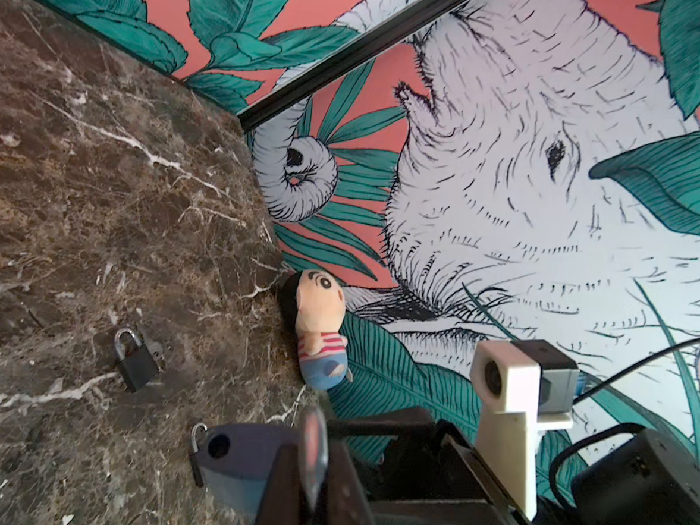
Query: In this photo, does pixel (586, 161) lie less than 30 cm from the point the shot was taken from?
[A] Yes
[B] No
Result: B
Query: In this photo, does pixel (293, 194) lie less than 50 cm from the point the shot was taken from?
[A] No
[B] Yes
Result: A
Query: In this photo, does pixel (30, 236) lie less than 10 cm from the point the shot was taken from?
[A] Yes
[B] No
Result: B
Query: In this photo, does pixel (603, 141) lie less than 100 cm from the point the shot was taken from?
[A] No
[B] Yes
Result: B
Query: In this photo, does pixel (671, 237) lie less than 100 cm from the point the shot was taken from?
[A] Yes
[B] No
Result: A
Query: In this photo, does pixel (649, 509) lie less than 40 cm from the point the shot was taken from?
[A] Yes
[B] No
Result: A
